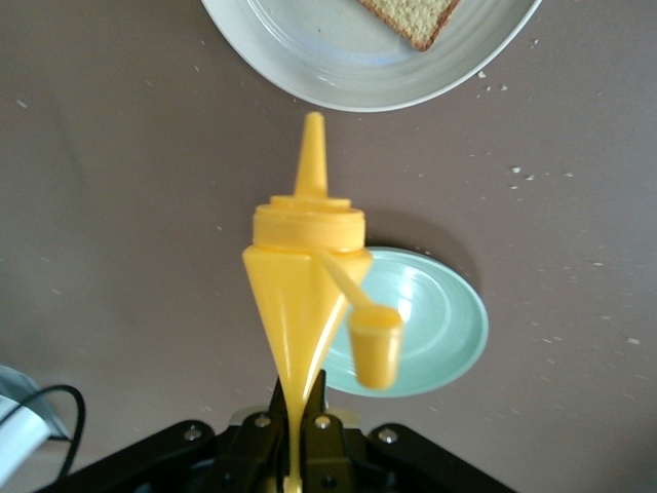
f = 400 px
I'd like to know which is nearer the camera: the bottle at 303,278 or the beige plate at 339,62.
The bottle is the nearer one.

What distance is there between the bottle at 303,278 and the beige plate at 339,62?
That's roughly 18 centimeters.

Checking: how far is the surface at 147,218 from my camera right now?
The camera is 35 centimeters from the surface at 147,218.

I need to know which is nearer the camera, the surface at 571,112 or the surface at 481,225.
The closer one is the surface at 571,112.

For this image, is the camera closer to the surface at 136,378 or not, when compared with the surface at 481,148? Yes or no?
No.

